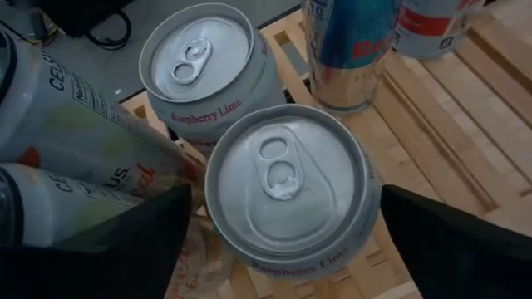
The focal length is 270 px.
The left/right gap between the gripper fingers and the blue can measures 3 cm to the right.
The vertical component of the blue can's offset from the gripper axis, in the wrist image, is 7 cm up.
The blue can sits 13 cm from the camera.
